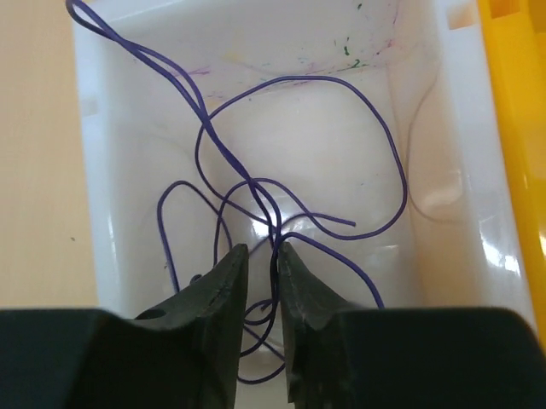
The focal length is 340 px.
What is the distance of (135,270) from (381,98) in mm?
134

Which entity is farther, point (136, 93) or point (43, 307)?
point (43, 307)

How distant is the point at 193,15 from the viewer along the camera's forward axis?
0.373ft

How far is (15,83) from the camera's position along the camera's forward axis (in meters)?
0.213

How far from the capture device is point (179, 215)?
161 mm

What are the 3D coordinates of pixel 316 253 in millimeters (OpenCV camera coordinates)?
(21, 23, 165)

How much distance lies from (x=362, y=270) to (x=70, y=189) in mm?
175

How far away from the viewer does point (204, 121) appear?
17.2 centimetres

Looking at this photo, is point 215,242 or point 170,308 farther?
point 215,242

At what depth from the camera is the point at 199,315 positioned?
0.071m

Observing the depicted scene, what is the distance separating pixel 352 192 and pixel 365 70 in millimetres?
60

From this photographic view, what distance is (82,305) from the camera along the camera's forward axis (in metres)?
0.198

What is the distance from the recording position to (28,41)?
213mm

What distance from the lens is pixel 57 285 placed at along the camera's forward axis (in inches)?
7.93

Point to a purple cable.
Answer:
[248, 181]

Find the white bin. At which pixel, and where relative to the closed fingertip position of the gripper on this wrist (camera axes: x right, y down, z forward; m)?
(95, 170), offset (-0.057, -0.032, -0.033)

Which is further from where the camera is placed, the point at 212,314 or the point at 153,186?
the point at 153,186

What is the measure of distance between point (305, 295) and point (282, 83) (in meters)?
0.120

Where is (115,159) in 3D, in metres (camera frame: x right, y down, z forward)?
(-0.058, -0.017, 0.123)
